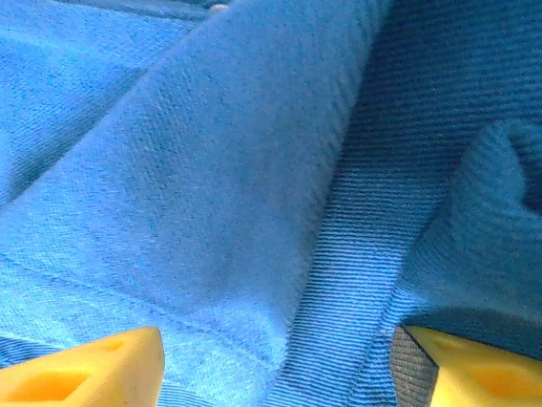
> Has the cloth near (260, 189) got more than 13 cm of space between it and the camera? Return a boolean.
false
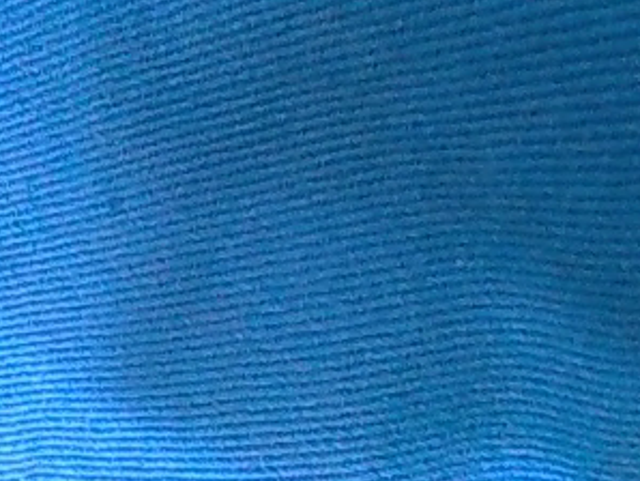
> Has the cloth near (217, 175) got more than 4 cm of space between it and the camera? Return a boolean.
true
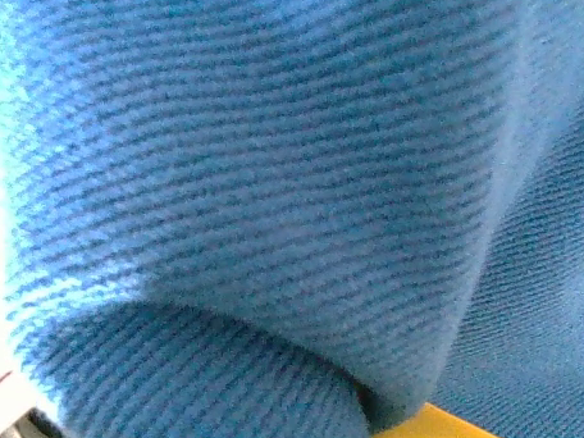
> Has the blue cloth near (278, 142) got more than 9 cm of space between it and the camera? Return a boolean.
false
